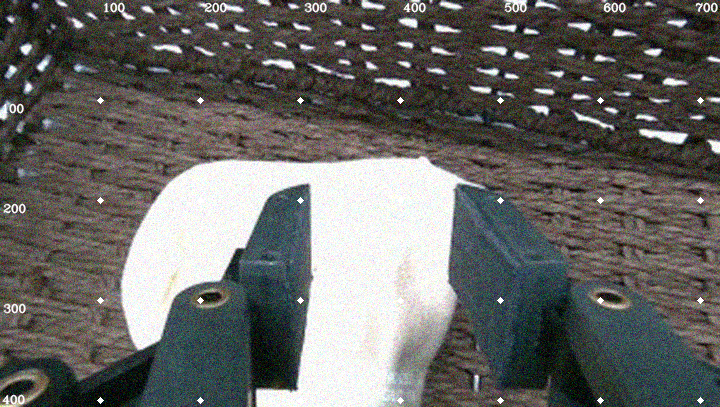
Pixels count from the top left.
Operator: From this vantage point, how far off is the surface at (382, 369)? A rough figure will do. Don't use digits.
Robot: fourteen centimetres
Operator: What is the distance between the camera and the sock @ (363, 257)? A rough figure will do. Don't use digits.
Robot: fourteen centimetres
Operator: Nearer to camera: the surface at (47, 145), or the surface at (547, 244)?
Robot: the surface at (547, 244)
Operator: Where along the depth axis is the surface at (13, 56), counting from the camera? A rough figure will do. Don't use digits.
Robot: seventeen centimetres
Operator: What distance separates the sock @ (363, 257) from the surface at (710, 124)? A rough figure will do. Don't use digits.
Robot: thirteen centimetres
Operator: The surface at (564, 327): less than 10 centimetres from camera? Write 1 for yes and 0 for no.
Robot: 1
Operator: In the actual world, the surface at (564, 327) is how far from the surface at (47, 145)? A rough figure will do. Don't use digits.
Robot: twenty centimetres
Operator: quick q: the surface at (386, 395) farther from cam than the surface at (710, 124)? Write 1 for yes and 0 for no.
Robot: 0
